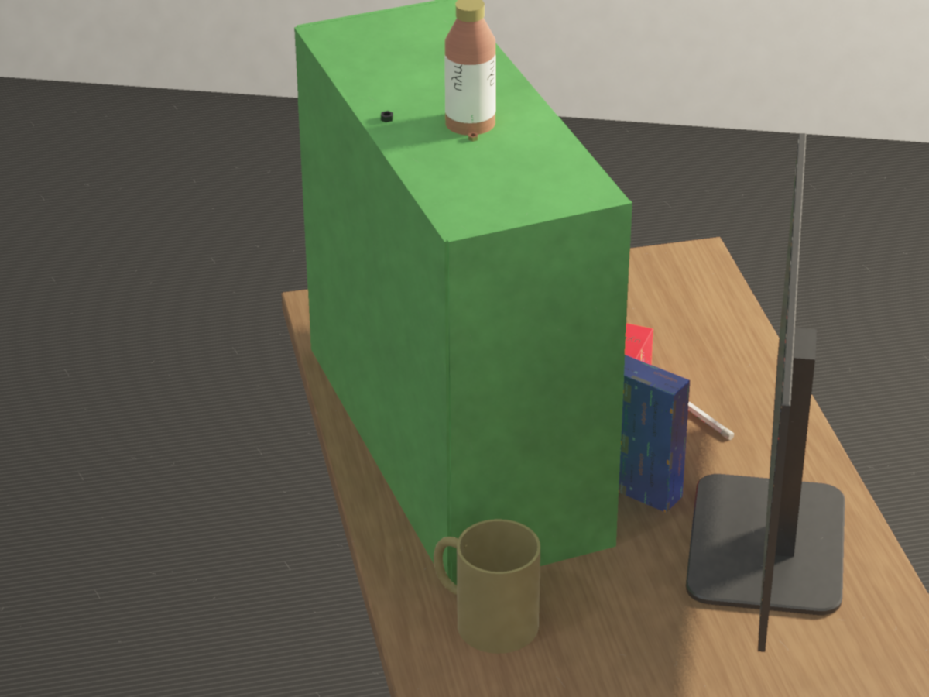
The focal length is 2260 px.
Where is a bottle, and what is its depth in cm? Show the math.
Position in the image: (470, 71)
Endpoints: (445, 67), (495, 67)
Size in the image = 495 − 445 = 50 px
Physical size ≈ 5.1 cm
Distance from the camera = focal length × physical size ÷ size in the image = 2260 × 5.1 ÷ 50 = 230.5 cm
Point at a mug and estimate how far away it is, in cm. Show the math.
Position in the image: (495, 584)
Endpoints: (486, 520), (486, 651)
Size in the image = 651 − 520 = 131 px
Physical size ≈ 13.8 cm
Distance from the camera = focal length × physical size ÷ size in the image = 2260 × 13.8 ÷ 131 = 238.1 cm
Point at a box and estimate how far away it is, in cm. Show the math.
Position in the image: (653, 434)
Endpoints: (621, 432), (686, 435)
Size in the image = √((686 − 621)² + (435 − 432)²) = 65 px
Physical size ≈ 7.3 cm
Distance from the camera = focal length × physical size ÷ size in the image = 2260 × 7.3 ÷ 65 = 253.8 cm
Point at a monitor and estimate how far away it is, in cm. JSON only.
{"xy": [744, 498], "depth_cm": 259.0}
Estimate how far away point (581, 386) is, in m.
2.385
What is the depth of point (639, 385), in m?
2.509
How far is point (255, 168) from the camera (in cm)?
493.1
